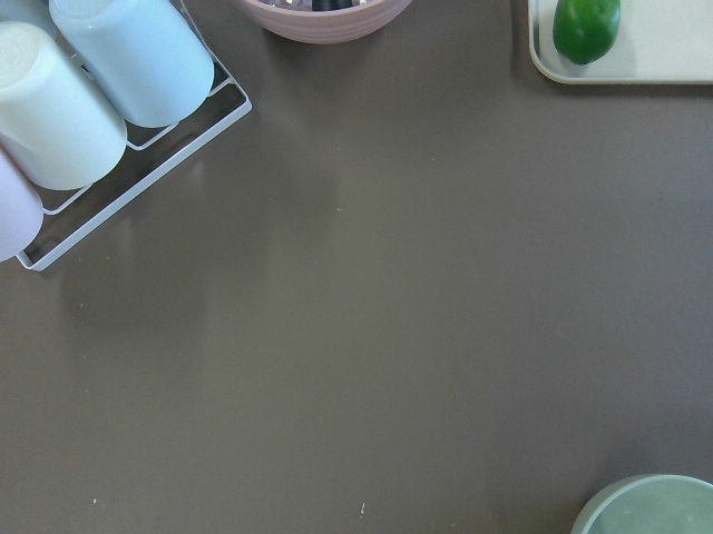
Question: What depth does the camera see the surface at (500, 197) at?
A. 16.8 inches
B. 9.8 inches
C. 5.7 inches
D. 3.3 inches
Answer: A.

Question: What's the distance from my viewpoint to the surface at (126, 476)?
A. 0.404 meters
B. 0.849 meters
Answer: A.

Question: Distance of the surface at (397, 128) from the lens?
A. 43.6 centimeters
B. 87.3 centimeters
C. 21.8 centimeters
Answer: A.

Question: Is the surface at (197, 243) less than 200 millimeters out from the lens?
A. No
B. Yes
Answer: A.

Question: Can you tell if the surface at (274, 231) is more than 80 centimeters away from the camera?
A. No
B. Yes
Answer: A.

